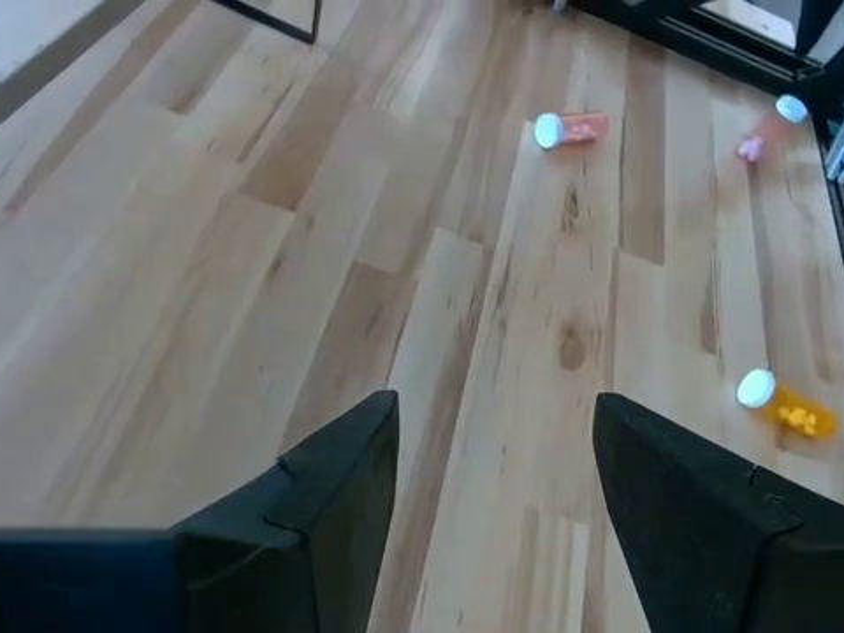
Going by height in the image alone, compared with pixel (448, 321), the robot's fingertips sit lower.
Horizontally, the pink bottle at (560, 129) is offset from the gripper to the right.
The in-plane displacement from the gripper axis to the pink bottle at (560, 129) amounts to 2.8 inches to the right and 1.8 inches up.
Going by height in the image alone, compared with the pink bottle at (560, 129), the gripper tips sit lower.
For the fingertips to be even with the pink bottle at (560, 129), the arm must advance 15.0 inches.
